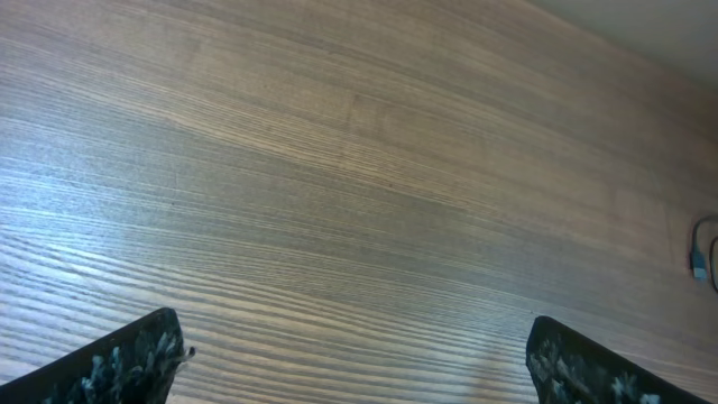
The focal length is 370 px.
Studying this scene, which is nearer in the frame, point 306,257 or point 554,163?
point 306,257

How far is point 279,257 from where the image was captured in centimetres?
31.7

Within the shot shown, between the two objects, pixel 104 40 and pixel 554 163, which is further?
pixel 554 163

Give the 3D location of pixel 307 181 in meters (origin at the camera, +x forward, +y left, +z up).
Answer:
(0.349, 0.050, 0.021)

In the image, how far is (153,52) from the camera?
33.9 cm

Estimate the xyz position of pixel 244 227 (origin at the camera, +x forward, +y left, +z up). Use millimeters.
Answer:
(315, 100, -21)

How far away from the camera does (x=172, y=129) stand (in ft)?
1.054

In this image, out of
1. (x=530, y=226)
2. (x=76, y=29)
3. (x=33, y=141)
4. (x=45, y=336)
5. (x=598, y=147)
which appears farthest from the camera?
(x=598, y=147)

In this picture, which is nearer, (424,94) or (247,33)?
(247,33)

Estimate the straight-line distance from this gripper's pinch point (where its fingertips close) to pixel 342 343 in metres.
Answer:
0.234

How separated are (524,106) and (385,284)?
0.320 meters

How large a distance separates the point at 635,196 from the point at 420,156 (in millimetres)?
337

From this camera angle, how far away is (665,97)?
61.4 cm

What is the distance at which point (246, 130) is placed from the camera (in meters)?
0.344

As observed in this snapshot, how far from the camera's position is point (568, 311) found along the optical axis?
0.401m

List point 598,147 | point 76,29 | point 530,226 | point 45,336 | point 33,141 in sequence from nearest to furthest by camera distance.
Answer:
point 45,336
point 33,141
point 76,29
point 530,226
point 598,147

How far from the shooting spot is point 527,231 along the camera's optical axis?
0.418 metres

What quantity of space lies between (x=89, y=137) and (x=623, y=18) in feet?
2.494

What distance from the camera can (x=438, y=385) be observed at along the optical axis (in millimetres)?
328

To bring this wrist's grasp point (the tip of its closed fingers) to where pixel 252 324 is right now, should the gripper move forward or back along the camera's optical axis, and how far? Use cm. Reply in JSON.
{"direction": "forward", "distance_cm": 19.8}

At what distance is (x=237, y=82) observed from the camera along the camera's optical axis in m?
0.358

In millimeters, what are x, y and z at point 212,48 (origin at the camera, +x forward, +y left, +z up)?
(360, 147, 153)

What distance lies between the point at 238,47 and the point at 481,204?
309 mm

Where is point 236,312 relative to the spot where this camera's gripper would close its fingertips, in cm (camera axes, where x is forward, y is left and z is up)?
(19.7, 9.9, -5.5)

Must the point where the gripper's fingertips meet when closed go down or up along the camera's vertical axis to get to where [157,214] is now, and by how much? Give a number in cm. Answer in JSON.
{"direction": "up", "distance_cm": 2.4}

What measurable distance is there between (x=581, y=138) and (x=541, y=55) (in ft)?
0.454

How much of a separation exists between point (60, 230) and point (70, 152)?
0.065 m
